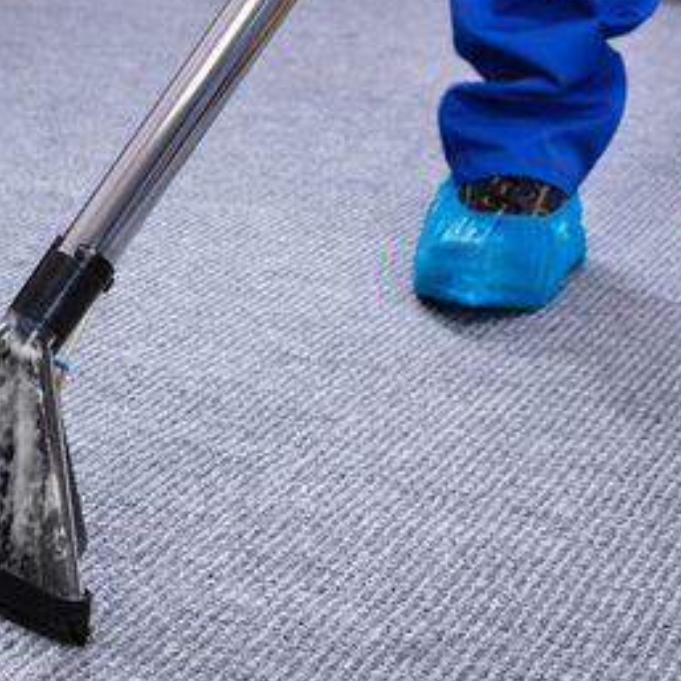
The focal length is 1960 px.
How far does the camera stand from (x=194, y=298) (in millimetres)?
1378

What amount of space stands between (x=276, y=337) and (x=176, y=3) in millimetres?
1301

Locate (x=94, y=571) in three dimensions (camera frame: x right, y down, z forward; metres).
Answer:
(-0.12, 0.11, 0.96)

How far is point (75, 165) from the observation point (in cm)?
171

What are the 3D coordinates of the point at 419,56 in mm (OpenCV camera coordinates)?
(94, -334, 2289)

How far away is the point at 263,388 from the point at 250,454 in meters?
0.11

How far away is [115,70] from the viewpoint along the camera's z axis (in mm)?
2111

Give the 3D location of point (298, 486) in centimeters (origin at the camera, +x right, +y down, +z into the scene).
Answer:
(-2, 8, 107)

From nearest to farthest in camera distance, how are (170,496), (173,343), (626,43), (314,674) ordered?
(314,674) < (170,496) < (173,343) < (626,43)

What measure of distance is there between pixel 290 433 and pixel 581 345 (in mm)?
263

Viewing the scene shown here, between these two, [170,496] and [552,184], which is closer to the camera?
[170,496]

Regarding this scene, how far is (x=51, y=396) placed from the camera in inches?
34.9

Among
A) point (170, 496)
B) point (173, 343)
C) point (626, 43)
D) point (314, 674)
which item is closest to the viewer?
point (314, 674)

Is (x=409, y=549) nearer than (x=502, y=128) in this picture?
Yes

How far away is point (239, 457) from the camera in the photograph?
1.11 meters

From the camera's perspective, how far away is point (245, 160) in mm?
1766

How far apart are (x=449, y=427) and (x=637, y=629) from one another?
257 millimetres

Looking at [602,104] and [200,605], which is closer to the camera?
[200,605]

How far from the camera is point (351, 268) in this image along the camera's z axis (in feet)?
4.80

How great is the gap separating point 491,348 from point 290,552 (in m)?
0.35

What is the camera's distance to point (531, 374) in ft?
4.12

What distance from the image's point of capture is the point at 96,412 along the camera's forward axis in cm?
116

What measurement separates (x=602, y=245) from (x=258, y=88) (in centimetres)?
60
